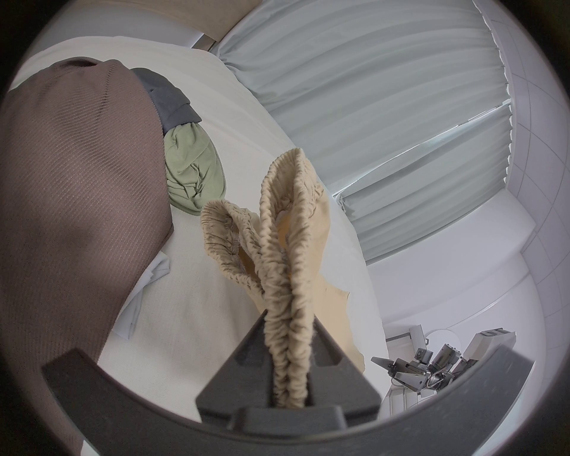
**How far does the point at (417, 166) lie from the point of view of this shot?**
101.5 cm or so.

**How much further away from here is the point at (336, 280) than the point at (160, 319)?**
The point at (336, 280) is 35.8 cm farther back.

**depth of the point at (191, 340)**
Maybe 11.2 cm.

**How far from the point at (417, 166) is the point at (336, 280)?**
I'd say 132.5 cm.

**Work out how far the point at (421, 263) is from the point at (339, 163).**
The distance is about 169.3 cm.

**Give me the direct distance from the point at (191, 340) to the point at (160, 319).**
They're about 3.5 cm apart.

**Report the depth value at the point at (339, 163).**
Looks like 112.6 cm.

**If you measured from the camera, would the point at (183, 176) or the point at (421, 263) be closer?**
The point at (183, 176) is nearer.

